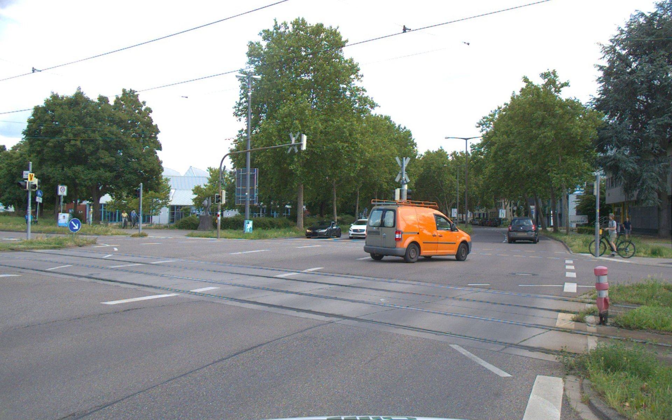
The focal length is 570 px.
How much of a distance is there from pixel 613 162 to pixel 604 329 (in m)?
40.9

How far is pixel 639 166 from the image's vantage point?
43709mm

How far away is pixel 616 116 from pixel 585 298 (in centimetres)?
4065

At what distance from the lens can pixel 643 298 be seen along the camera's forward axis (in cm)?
1078

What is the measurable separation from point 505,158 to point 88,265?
48.6 meters

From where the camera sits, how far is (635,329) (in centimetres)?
797

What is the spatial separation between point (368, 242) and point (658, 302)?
9436 millimetres

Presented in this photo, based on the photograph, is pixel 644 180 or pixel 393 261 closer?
pixel 393 261

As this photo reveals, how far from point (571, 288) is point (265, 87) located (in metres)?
38.4

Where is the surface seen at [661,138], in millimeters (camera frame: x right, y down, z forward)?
(25845, -5230, 45613)

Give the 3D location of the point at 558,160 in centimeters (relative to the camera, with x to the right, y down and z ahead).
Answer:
(1724, -351, 4487)

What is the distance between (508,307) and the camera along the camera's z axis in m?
9.88

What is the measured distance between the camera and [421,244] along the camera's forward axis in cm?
1852

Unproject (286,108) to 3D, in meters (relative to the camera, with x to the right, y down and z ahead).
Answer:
(-4.37, -7.35, 44.56)

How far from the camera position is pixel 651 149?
46.0m

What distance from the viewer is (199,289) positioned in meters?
11.3

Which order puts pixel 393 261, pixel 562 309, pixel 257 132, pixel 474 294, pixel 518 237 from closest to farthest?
pixel 562 309
pixel 474 294
pixel 393 261
pixel 518 237
pixel 257 132

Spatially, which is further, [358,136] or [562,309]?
[358,136]

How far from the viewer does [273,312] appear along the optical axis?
8.84 m

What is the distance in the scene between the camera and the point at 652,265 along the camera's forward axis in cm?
1974

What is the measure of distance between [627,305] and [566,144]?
128ft

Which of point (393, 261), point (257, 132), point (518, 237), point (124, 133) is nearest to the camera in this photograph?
point (393, 261)

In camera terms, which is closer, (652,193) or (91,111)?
(652,193)
